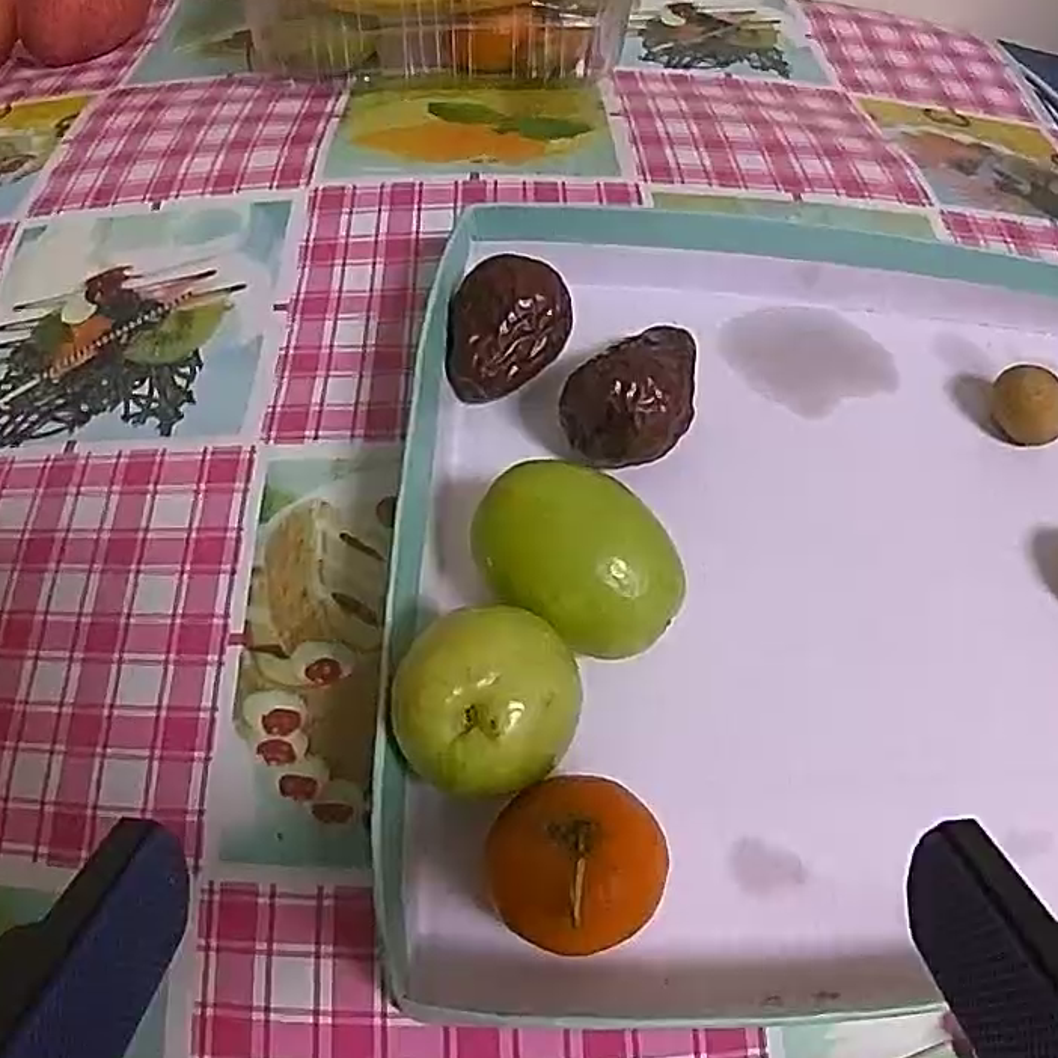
<question>If the tray seen at (876,662) were pushed sideways toward the image's nearest edge, would it go left or right?
(A) right
(B) left</question>
<answer>(A) right</answer>
<question>If a printed copy of the photo were rotated by 180 degrees once, where would the tray seen at (876,662) be, left or right?
(A) left
(B) right</question>
<answer>(A) left</answer>
